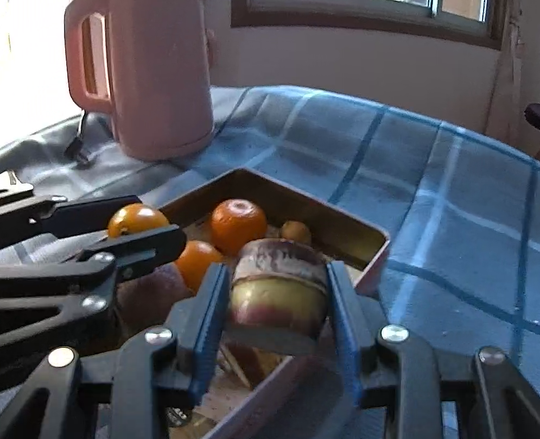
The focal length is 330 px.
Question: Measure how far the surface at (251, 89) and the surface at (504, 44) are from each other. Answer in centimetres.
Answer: 221.2 cm.

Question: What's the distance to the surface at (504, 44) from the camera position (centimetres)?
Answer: 161.3 cm.

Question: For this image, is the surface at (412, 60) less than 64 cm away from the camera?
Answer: No.

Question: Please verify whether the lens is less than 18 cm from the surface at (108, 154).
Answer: No.

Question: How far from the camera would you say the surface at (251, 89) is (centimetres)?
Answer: 48.0 cm.

